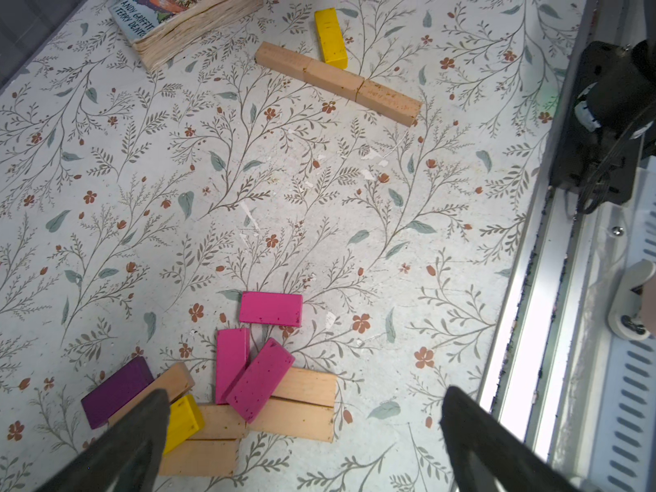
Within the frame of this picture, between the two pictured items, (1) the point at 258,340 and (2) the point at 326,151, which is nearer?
(1) the point at 258,340

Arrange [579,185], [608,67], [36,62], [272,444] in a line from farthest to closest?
[36,62], [608,67], [579,185], [272,444]

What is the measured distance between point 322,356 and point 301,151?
0.22m

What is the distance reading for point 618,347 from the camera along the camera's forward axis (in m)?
0.27

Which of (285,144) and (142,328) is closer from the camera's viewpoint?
(142,328)

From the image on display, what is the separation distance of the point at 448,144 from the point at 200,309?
0.32 meters

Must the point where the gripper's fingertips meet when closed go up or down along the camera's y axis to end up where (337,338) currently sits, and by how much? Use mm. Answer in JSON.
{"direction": "down", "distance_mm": 33}

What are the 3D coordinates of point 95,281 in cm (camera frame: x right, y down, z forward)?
(-25.6, 3.7, 28.1)

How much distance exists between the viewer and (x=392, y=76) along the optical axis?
0.36 meters

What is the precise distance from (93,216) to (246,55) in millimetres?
281

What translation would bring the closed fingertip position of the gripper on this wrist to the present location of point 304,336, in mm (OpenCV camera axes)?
(-16, 32, 174)

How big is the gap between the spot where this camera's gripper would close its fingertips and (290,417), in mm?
167

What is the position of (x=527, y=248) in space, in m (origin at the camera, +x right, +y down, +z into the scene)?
(0.199, 0.002, 0.298)

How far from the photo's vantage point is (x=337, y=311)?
27.6 centimetres

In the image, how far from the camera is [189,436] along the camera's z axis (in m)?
0.22

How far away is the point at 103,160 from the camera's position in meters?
0.33

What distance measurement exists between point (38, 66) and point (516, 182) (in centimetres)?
66.2

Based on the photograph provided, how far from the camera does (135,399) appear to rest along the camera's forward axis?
0.781 feet

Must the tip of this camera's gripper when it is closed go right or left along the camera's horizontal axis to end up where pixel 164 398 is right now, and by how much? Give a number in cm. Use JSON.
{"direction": "left", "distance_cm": 4.6}

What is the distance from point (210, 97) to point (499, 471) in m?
0.42

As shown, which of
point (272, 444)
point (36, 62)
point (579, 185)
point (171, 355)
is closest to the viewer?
point (272, 444)

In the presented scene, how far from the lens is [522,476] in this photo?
0.216ft

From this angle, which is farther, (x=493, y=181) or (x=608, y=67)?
(x=608, y=67)

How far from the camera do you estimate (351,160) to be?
32.7 centimetres

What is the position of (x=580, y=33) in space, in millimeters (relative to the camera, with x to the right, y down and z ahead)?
(317, -253, 381)

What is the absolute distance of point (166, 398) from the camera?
8.9cm

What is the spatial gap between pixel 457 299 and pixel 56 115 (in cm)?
55.0
